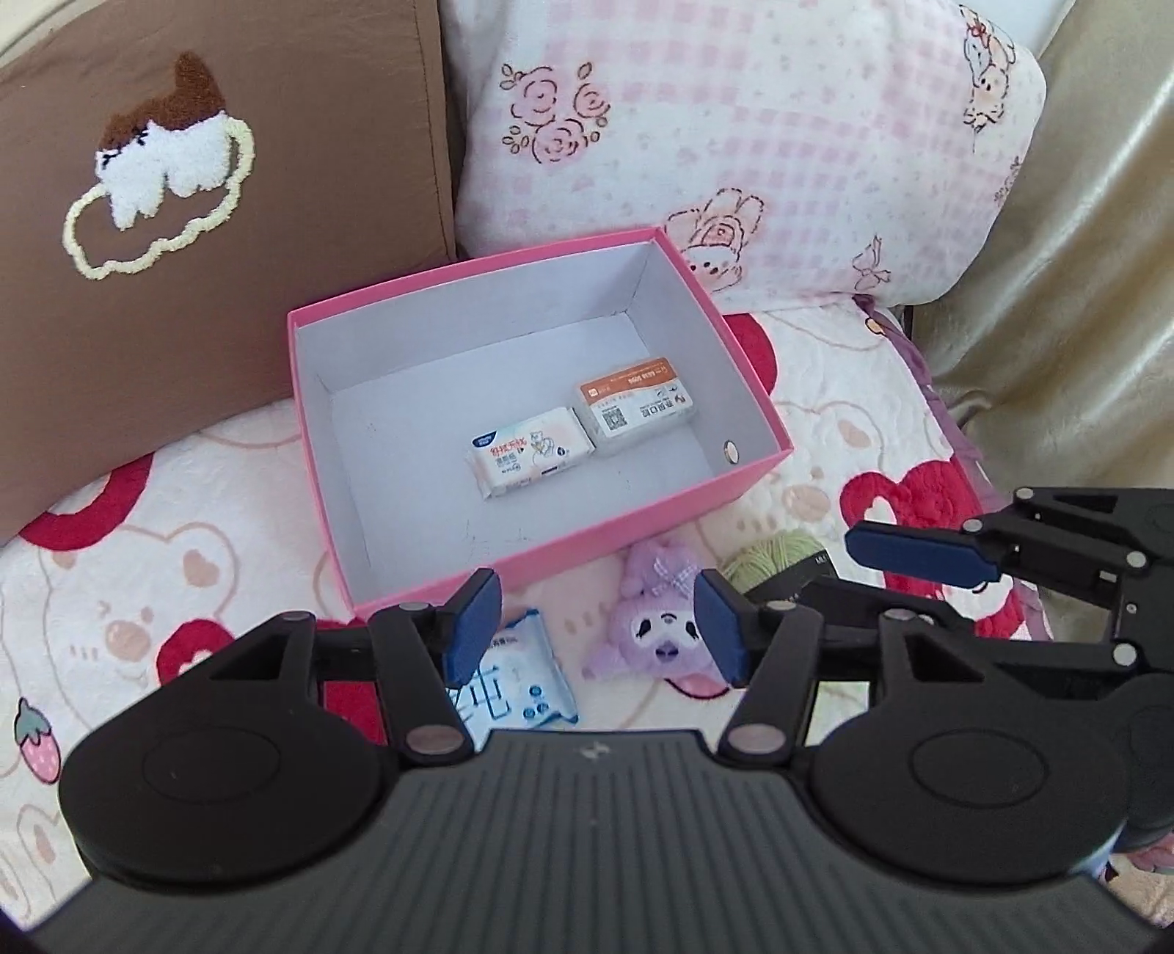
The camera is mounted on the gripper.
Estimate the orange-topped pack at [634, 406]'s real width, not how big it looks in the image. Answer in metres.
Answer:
about 0.056 metres
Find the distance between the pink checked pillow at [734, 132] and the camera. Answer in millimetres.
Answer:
about 353 millimetres
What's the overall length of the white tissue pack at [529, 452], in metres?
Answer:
about 0.089 metres
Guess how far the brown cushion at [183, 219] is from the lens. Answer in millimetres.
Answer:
about 241 millimetres
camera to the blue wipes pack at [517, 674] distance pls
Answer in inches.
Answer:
about 13.3 inches
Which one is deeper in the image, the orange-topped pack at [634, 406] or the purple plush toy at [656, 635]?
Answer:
the orange-topped pack
